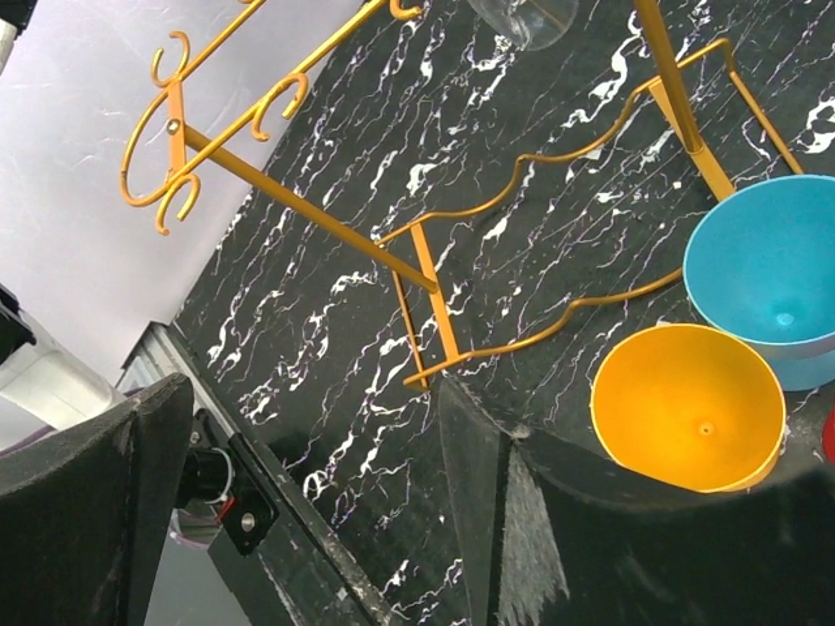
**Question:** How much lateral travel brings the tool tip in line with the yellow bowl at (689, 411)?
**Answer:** Right by 22.6 centimeters.

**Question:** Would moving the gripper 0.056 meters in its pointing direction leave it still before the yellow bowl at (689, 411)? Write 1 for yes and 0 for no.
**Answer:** 1

